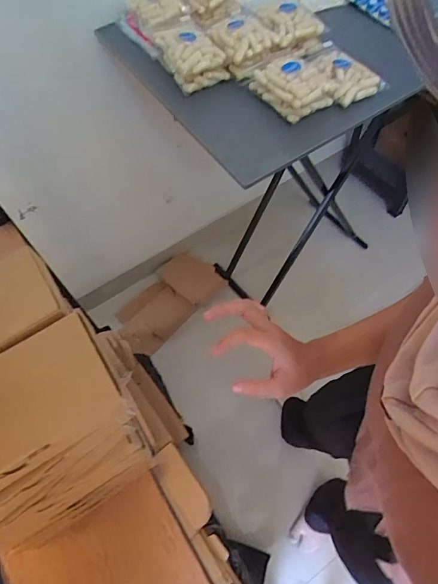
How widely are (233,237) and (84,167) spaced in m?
0.656

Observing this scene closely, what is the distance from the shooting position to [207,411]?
1.949 metres

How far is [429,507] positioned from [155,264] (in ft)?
4.658

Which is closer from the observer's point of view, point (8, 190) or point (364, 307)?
point (8, 190)

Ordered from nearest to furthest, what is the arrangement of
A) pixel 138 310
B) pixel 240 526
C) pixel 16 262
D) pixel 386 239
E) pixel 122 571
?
pixel 122 571
pixel 16 262
pixel 138 310
pixel 386 239
pixel 240 526

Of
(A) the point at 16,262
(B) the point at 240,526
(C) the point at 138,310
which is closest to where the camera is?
(A) the point at 16,262

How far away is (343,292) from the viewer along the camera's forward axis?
66.31 inches

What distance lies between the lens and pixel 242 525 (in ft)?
7.447

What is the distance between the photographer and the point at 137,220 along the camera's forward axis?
1325mm

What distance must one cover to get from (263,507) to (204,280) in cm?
146.3

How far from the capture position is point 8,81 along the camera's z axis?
0.788 metres

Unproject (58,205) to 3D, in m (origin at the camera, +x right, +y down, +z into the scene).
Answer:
(-0.443, -0.239, 1.120)

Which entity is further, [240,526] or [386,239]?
[240,526]

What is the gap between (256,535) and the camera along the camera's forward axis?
2.257 meters

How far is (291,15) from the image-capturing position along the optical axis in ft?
2.248

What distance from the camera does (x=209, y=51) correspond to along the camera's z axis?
649 mm

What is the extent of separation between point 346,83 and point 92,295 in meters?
1.159

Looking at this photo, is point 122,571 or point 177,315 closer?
point 122,571

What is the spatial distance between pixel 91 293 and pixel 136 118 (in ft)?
2.253

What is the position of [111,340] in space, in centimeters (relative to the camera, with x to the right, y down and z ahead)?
(-33.2, 15.1, 125.1)

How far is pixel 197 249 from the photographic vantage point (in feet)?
5.230

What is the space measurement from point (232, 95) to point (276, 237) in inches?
32.87

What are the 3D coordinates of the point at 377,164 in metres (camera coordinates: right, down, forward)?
(0.626, -0.505, 1.601)
